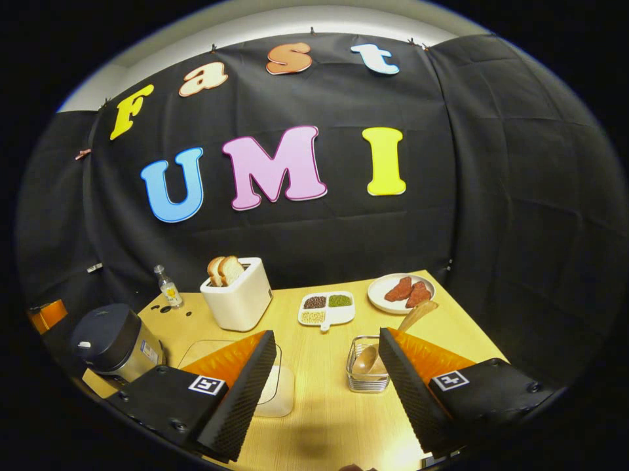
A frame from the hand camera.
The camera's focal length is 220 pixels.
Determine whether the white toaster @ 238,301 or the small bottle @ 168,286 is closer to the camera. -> The white toaster
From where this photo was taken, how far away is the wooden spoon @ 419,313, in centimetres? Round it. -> 26 centimetres
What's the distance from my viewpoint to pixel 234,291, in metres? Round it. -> 0.47 metres
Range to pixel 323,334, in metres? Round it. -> 0.46 metres
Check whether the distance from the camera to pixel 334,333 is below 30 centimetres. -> No
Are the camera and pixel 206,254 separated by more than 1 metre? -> No
